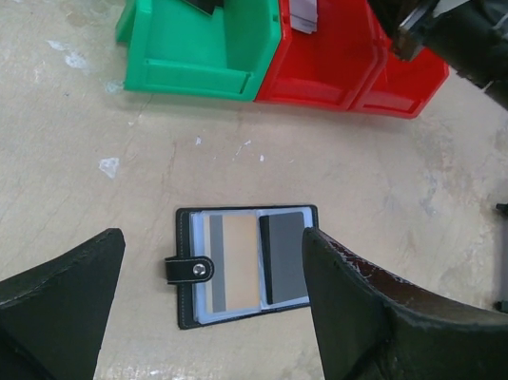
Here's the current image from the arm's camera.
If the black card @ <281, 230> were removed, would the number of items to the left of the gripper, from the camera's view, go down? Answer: No.
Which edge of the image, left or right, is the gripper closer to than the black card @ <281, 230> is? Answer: Left.
